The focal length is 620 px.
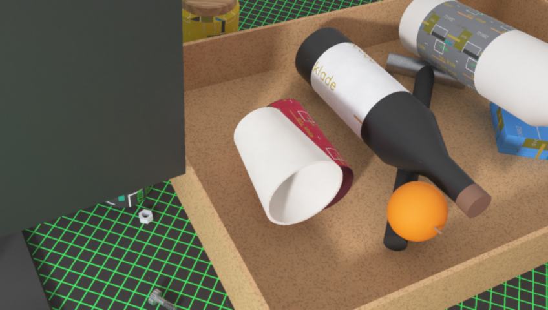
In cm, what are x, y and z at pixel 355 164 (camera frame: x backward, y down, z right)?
(-72.8, 1.1, 9.6)

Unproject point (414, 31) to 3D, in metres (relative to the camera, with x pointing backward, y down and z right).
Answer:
(-0.824, -0.166, 0.188)

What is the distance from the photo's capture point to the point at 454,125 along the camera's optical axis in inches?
31.20

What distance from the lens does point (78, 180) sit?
20.34 inches

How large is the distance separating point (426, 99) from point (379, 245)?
0.232 metres

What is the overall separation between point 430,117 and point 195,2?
0.318 m

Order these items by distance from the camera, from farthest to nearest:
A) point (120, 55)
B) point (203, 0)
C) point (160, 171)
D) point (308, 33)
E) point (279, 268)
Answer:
point (308, 33)
point (203, 0)
point (279, 268)
point (160, 171)
point (120, 55)

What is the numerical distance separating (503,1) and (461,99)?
23.4 centimetres

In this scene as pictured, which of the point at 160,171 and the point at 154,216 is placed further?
the point at 154,216

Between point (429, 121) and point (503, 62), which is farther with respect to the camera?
point (503, 62)

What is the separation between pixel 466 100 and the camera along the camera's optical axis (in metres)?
0.831

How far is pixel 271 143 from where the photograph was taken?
1.903 ft

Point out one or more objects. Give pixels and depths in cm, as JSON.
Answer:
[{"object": "bottle", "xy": [384, 115], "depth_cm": 65.9}, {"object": "nut", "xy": [145, 213], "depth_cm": 65.0}, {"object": "bolt", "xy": [158, 299], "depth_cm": 57.3}, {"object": "cup", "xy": [280, 157], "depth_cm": 56.3}]

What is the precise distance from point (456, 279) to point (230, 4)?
1.396 ft

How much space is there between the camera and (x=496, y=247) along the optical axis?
2.165 ft

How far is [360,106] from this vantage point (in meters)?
0.684

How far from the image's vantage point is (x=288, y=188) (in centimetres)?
62.8

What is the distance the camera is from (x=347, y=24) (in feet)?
2.775
